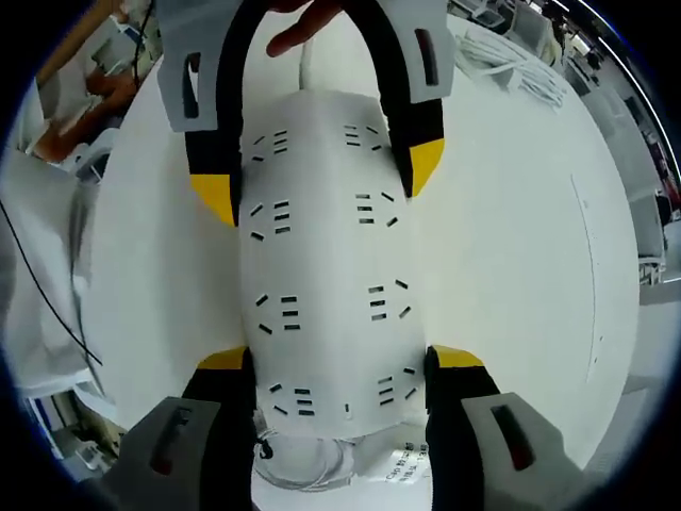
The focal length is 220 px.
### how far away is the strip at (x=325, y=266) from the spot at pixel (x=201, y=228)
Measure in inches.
The 3D distance between the spot at pixel (x=201, y=228) and the strip at (x=325, y=266) comes to 3.6 in.

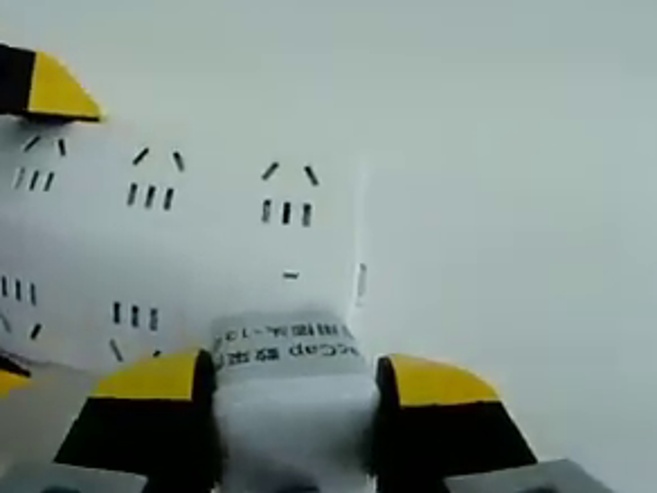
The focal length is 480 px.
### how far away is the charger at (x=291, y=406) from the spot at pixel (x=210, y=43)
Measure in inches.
The 3D distance between the spot at pixel (x=210, y=43) and the charger at (x=291, y=406) comes to 6.0 in.

